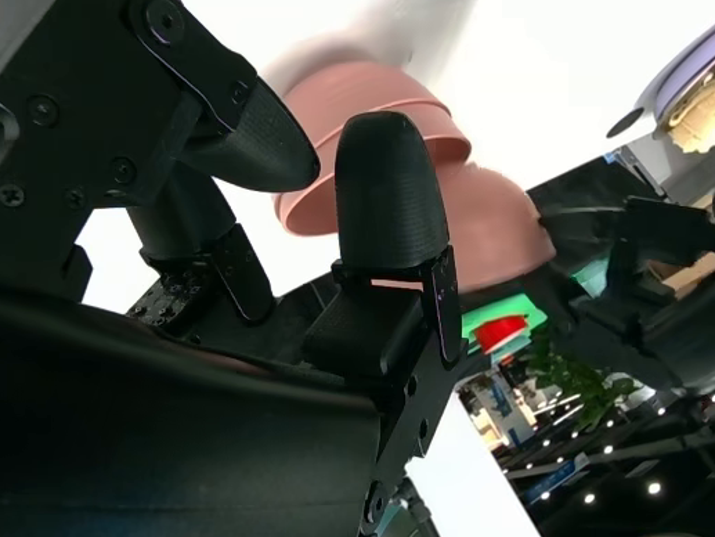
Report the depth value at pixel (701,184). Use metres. about 1.85 m
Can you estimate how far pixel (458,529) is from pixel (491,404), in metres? about 3.67 m
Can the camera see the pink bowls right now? yes
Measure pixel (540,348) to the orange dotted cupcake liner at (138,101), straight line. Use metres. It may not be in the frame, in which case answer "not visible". not visible
